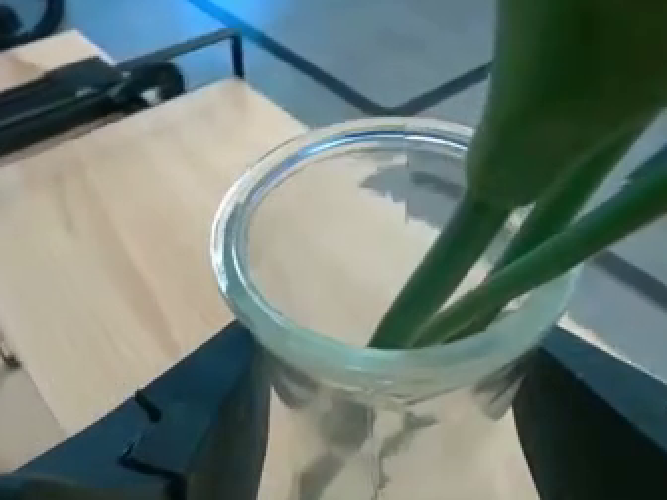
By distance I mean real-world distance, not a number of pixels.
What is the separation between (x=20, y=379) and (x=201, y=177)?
0.651ft

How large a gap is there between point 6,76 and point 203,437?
2.297 feet

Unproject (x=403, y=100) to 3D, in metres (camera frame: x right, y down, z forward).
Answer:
(0.242, -0.513, 2.196)

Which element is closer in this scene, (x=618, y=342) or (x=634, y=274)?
(x=618, y=342)

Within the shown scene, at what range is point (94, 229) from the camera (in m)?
0.317

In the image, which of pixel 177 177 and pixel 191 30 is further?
pixel 191 30

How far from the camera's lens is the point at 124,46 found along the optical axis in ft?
7.859

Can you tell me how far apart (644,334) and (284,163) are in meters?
1.654

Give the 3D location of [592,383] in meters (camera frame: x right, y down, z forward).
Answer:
(0.031, 0.016, 0.077)

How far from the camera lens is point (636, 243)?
1.760 m

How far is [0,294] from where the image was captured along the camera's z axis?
286 mm

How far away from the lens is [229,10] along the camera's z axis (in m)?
2.604

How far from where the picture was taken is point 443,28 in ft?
8.394

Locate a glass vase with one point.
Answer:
(376, 314)

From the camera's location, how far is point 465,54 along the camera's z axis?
2.430 metres

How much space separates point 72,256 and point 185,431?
0.260 m

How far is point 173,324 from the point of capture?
278 millimetres

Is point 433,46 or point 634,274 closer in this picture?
point 634,274
